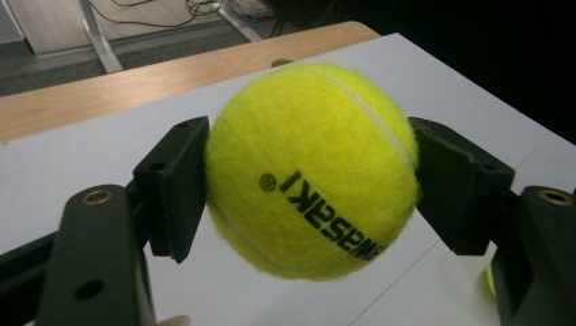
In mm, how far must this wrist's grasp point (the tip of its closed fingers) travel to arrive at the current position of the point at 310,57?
426

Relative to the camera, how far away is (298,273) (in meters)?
0.094

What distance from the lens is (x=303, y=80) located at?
86 millimetres

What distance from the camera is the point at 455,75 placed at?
497mm

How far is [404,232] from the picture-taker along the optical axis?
27.9 cm

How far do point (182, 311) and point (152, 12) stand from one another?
2062 mm

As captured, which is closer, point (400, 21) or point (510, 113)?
point (510, 113)

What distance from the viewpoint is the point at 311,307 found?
0.724 feet

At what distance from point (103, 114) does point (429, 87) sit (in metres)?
0.456

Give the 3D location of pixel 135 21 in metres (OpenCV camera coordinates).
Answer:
(-0.897, -0.835, 1.717)

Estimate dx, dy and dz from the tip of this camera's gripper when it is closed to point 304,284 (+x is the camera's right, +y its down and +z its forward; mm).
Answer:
(9, 100, 123)

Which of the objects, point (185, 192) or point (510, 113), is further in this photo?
point (510, 113)

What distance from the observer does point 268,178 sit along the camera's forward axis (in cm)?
8.3

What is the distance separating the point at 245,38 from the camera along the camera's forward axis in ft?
5.835

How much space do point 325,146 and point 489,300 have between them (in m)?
0.265

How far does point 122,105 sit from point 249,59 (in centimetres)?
19.9

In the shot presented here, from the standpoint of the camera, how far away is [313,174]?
80 millimetres

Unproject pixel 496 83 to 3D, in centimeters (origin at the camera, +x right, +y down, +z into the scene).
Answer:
(69.4, -26.5, 97.2)

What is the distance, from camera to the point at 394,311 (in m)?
0.230

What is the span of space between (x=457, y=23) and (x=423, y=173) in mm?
1205

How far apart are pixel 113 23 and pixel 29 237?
1861 millimetres

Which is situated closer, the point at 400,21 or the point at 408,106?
the point at 408,106

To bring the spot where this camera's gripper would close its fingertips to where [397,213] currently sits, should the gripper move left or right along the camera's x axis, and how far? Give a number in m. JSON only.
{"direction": "right", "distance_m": 0.028}

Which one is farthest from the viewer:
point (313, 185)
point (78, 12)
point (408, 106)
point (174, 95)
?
point (78, 12)

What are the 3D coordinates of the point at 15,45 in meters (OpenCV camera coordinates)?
(-1.210, -0.523, 1.303)

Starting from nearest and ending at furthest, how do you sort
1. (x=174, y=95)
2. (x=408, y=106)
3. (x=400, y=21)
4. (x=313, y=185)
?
(x=313, y=185), (x=174, y=95), (x=408, y=106), (x=400, y=21)

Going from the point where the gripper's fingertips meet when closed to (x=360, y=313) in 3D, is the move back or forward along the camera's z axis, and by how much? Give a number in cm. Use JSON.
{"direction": "forward", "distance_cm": 11.7}
